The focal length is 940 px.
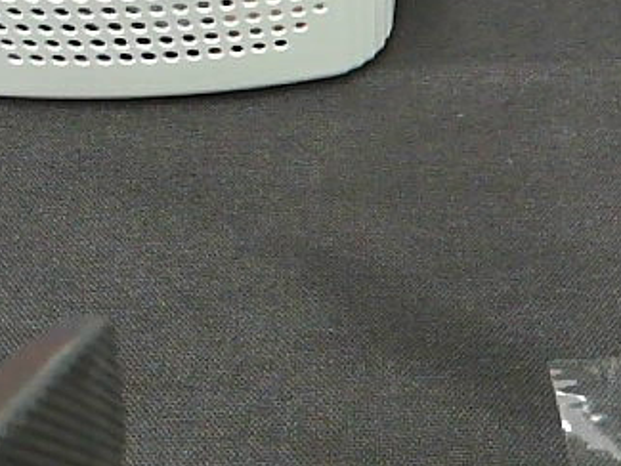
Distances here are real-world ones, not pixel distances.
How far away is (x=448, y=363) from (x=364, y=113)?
136 mm

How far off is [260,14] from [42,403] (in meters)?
0.340

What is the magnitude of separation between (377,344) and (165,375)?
0.277ft

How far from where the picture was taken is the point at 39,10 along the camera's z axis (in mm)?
423

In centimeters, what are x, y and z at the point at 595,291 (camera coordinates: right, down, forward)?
(11.9, 2.5, 39.1)

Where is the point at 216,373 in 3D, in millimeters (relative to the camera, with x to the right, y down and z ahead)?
(-36, 55, 389)

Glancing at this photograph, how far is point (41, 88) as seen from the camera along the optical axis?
1.524 ft

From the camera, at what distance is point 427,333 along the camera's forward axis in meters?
0.388

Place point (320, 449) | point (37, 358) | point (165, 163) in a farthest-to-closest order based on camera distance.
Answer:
1. point (165, 163)
2. point (320, 449)
3. point (37, 358)

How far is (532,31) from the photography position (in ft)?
1.553

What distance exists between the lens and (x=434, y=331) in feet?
1.275

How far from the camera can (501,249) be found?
0.406 metres

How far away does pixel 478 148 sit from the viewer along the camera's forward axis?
436mm

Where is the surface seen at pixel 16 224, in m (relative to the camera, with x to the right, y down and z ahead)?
(-0.129, -0.005, 0.438)

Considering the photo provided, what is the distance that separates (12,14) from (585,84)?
0.877 ft

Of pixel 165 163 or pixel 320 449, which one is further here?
pixel 165 163

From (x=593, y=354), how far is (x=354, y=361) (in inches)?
3.77

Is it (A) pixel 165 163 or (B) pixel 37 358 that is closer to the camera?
(B) pixel 37 358

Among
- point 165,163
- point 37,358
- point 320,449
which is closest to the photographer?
point 37,358

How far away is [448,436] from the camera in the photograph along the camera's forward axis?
0.365 meters

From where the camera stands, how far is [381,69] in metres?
0.468

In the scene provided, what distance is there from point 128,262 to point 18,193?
0.067 m

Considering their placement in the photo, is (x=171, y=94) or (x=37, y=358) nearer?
(x=37, y=358)
